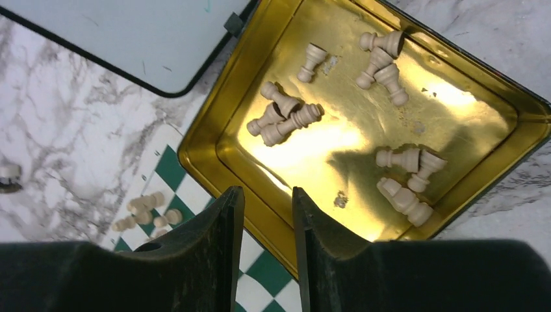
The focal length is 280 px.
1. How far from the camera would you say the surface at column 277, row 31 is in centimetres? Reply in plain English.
It's 21.7 centimetres away.
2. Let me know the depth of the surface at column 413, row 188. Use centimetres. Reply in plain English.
18.9 centimetres, roughly.
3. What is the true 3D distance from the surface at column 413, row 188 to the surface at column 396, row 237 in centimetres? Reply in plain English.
Around 4.3 centimetres, point to point.
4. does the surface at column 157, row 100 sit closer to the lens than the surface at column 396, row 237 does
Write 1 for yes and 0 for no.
0
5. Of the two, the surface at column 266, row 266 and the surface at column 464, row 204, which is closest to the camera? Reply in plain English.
The surface at column 464, row 204 is closest.
